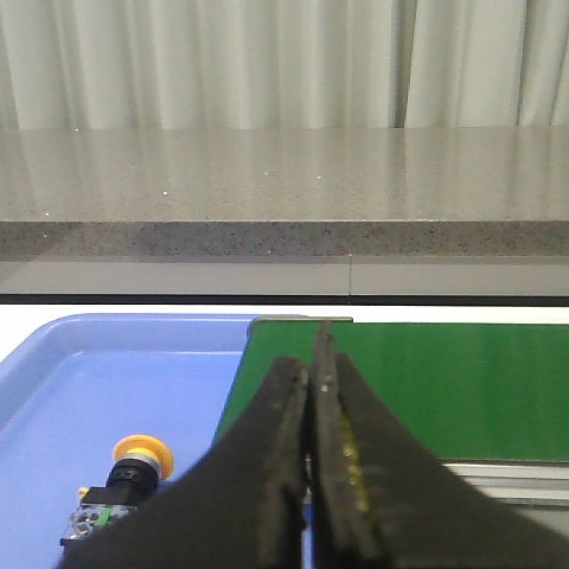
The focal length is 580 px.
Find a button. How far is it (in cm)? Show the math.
Position in the image: (125, 474)
Endpoints: (60, 542), (162, 441)
Span in pixels = √((162 − 60)² + (542 − 441)²) = 144 px
Actual span ≈ 8.1 cm
Distance from the camera = focal length × actual span / span in pixels = 580 × 8.1 / 144 = 32.6 cm
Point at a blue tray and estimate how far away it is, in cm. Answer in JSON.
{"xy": [36, 391], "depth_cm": 48.0}
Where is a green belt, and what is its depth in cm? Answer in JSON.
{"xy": [498, 379], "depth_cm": 36.2}
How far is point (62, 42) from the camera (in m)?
1.07
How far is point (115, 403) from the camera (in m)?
0.46
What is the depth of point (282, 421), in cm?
8.9
